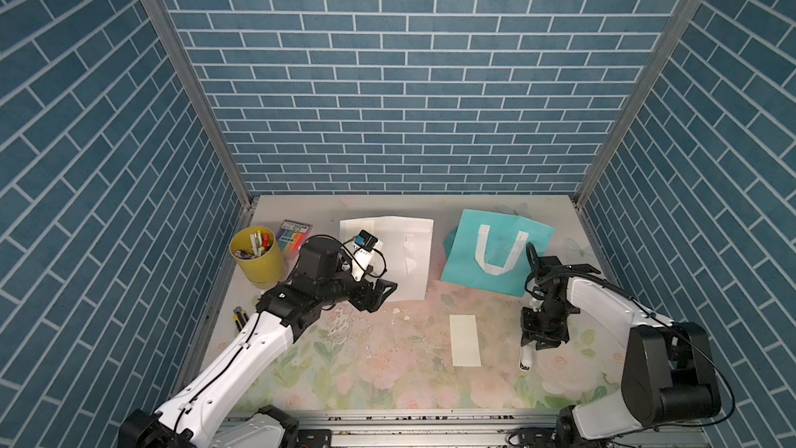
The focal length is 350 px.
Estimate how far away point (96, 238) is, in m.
0.648
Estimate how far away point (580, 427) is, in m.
0.642
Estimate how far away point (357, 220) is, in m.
0.830
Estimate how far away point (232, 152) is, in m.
1.113
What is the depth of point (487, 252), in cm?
92.3
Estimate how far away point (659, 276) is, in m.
0.906
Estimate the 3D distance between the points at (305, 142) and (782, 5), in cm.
108.5
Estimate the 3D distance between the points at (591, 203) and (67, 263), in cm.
139.6
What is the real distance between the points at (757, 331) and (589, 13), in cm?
74.8
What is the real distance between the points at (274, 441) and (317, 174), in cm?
80.1
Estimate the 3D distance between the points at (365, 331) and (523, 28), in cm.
84.7
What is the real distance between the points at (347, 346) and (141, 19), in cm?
88.7
